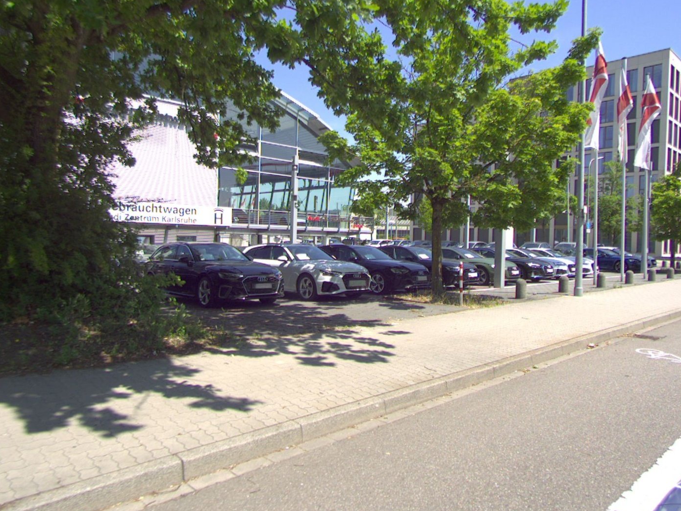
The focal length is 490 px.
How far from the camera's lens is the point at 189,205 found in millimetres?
25233

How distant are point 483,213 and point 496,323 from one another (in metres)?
5.31

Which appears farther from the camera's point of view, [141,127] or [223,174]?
[223,174]

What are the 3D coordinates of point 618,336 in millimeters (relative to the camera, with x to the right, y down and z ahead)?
(4755, 1328, 8829)

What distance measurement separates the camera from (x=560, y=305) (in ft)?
37.9

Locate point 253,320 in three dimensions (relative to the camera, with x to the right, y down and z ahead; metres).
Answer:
(-1.44, 1.04, 7.93)

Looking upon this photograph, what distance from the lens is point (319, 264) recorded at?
38.6 ft

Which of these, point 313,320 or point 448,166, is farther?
point 448,166

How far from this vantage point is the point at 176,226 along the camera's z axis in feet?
85.1

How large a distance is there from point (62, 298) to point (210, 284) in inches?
171

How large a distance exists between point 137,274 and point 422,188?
7.71 m

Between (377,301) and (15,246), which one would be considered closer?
(15,246)

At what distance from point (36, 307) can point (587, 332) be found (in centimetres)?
809

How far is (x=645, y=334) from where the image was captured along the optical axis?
9.08 metres

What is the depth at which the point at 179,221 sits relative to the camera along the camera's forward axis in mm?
24889

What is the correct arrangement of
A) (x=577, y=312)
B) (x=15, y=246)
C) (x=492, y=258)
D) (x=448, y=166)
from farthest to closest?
(x=492, y=258) > (x=448, y=166) > (x=577, y=312) > (x=15, y=246)

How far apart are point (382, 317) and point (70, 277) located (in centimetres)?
514

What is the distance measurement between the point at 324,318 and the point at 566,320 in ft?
14.7

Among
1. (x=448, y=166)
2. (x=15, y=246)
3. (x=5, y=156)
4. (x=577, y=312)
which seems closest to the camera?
(x=15, y=246)

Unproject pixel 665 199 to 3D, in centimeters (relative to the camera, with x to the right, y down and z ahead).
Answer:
(1740, -294, 2772)

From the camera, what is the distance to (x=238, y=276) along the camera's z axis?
32.4ft

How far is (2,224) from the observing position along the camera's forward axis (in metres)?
5.10

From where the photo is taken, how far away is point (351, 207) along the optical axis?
1251cm
